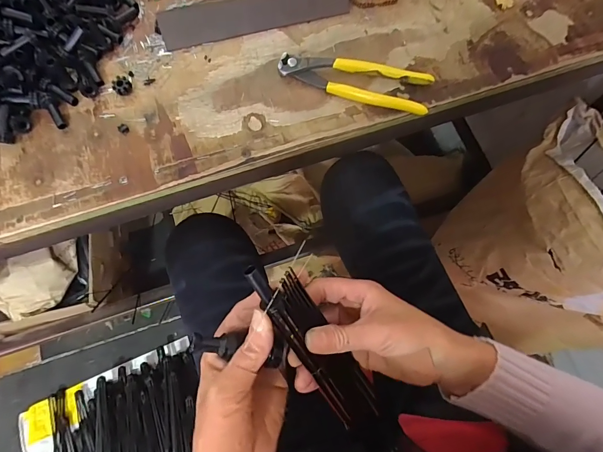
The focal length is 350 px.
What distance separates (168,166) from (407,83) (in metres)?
0.271

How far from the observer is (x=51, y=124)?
37.0 cm

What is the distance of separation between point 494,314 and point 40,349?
1210mm

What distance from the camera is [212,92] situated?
385 mm

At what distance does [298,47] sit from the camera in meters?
0.403

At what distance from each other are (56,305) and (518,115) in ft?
3.762

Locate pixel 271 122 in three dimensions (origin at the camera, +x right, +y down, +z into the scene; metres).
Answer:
(-0.033, -0.112, 0.374)

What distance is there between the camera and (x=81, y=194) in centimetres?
35.2

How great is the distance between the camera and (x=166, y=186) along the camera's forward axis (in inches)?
14.02

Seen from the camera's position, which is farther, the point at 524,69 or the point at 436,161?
the point at 436,161

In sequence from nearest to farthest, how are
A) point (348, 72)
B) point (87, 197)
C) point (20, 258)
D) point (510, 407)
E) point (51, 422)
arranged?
point (510, 407) → point (87, 197) → point (348, 72) → point (20, 258) → point (51, 422)

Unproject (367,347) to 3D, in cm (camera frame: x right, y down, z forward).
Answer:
(5.0, 9.2, 26.4)

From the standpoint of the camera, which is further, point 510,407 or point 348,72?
point 348,72

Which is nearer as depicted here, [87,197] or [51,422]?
[87,197]

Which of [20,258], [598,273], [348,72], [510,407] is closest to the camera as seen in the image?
[510,407]

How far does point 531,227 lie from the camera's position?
546 millimetres

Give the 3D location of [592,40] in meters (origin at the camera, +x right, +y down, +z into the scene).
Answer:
(0.327, -0.209, 0.391)

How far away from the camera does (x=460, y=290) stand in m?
0.798

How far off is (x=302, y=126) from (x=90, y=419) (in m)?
0.995

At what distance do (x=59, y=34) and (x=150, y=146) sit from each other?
15.7cm

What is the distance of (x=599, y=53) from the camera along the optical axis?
1.274 ft

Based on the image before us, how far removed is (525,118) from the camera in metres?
0.768

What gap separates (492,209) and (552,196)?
0.529ft
